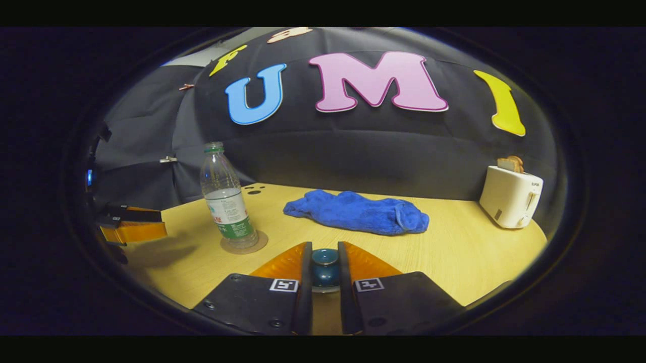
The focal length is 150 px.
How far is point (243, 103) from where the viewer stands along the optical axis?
1.439ft

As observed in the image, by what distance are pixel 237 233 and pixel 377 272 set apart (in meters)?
0.218

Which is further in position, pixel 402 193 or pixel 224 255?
pixel 402 193

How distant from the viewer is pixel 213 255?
0.639ft

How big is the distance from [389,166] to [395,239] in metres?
0.253

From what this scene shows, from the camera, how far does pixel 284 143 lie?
19.55 inches

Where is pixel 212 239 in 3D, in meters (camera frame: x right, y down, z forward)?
(-0.237, 0.111, 0.243)

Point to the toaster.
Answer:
(510, 197)

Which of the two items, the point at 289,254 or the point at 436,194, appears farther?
the point at 436,194

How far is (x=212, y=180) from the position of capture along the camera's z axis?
0.562 ft

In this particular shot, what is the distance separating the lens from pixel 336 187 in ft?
1.721

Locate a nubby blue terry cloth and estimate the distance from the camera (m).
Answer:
(357, 210), 0.331 m

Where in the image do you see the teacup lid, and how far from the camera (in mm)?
(325, 260), 115 mm

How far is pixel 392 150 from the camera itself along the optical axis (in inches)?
14.89

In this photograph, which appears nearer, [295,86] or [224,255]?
[224,255]

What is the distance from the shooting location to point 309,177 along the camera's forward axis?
544 millimetres

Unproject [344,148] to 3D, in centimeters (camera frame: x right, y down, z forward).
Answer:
(6.2, -14.9, 43.2)

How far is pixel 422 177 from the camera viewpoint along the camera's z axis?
1.244 feet

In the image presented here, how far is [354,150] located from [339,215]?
22.6 centimetres

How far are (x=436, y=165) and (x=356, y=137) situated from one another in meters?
0.257
